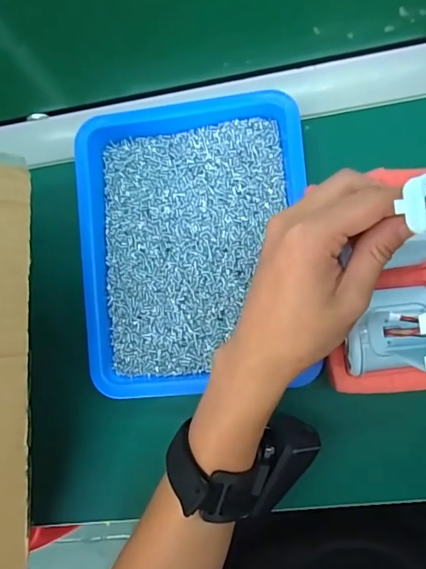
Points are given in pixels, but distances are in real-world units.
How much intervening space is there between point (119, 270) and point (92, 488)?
7.10 inches

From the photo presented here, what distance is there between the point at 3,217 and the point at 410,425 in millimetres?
318

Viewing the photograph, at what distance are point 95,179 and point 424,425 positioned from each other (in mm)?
317

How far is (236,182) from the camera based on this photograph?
353mm

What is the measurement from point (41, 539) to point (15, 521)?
19.02 inches

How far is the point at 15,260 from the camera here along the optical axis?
0.270 m

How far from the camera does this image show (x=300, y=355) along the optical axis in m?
0.233

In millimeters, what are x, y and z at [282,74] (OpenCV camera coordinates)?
(56, -168, 360)

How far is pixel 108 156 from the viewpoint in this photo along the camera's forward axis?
36.9cm

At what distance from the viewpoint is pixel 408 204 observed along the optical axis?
0.212 metres

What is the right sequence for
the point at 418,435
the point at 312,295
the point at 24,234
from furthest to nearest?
the point at 418,435
the point at 24,234
the point at 312,295

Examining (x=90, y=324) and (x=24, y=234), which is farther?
(x=90, y=324)

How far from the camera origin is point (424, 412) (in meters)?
0.338

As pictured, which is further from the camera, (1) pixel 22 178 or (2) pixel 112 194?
(2) pixel 112 194

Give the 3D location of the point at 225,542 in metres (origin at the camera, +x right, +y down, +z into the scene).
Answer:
(0.008, 0.168, 0.293)

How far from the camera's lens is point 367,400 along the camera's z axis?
335 millimetres

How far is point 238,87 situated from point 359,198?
0.190m

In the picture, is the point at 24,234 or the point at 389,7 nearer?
the point at 24,234

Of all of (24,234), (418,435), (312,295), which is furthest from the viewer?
(418,435)

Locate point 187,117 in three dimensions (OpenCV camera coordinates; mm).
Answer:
(-20, -132, 357)

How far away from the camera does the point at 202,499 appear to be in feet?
0.803

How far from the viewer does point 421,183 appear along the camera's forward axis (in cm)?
21.0

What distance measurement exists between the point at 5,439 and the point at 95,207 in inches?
7.11
